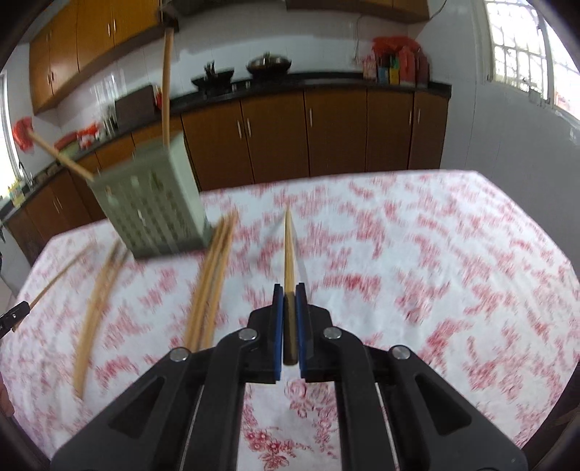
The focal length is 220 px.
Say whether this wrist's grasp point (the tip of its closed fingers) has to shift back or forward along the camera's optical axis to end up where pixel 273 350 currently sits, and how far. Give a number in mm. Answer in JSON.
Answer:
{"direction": "back", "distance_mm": 53}

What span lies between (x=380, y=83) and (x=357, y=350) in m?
1.672

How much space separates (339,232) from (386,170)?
1.503 meters

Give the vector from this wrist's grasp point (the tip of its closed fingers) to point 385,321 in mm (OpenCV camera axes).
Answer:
(88, 42, 53)

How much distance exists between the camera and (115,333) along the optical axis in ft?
0.600

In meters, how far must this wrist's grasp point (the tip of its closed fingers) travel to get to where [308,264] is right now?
0.121

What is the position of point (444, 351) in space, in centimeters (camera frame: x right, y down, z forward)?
(14.1, 10.4, 14.4)

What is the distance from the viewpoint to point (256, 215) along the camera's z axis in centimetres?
33.2

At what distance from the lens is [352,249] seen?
26.0cm

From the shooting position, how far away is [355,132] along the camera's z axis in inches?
52.15

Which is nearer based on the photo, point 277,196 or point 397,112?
point 277,196

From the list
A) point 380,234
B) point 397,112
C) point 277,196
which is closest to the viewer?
point 380,234

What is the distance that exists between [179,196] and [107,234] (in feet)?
0.869

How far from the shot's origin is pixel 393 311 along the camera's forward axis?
0.189 metres

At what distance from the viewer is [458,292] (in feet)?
0.615

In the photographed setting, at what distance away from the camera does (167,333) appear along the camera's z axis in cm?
18.8

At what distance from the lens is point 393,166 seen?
4.959 feet

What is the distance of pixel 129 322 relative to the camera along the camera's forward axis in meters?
0.195

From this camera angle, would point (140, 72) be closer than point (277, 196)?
No

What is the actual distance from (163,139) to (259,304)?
0.628 ft

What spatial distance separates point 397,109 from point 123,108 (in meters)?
2.221

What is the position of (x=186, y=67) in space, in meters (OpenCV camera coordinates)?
(-0.839, -1.380, 1.276)

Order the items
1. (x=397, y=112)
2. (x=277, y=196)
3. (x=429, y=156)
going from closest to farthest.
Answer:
(x=277, y=196)
(x=397, y=112)
(x=429, y=156)

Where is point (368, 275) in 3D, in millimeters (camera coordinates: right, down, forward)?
(86, 42, 226)

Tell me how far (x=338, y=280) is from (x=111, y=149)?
5.526 ft

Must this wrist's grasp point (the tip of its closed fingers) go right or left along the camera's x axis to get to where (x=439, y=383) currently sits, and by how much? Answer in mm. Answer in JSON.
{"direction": "right", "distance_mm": 47}
